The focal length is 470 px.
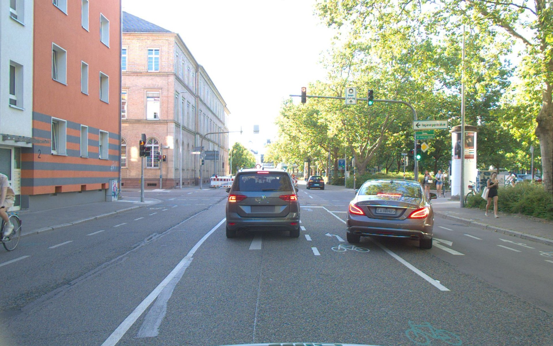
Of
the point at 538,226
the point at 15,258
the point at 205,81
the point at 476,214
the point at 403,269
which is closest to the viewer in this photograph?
the point at 403,269

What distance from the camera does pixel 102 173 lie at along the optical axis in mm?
23115

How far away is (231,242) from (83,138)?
13794 mm

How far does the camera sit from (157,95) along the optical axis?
4297 centimetres

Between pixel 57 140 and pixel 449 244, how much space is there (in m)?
15.8

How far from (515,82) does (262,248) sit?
11.2 m

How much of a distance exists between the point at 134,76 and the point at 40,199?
27428 mm

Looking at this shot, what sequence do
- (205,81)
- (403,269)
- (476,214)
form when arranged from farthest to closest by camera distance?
(205,81)
(476,214)
(403,269)

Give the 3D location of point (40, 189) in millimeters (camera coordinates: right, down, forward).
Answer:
(-8750, 683, 16890)

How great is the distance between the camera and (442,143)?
2061 inches

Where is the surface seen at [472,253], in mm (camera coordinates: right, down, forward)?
(3871, 1612, 9417)

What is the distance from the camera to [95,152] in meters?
22.2

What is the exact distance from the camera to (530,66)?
15522 mm

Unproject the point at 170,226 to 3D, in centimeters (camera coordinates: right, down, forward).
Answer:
(-331, 161, 1390)

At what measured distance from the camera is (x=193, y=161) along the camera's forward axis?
54319 millimetres

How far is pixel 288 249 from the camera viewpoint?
31.1ft

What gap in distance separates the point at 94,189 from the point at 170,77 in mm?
22620

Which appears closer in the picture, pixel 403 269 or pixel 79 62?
pixel 403 269

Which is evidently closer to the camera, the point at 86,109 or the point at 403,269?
the point at 403,269

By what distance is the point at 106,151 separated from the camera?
24106mm

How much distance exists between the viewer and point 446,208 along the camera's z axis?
20542 mm

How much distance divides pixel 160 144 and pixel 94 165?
21031 millimetres
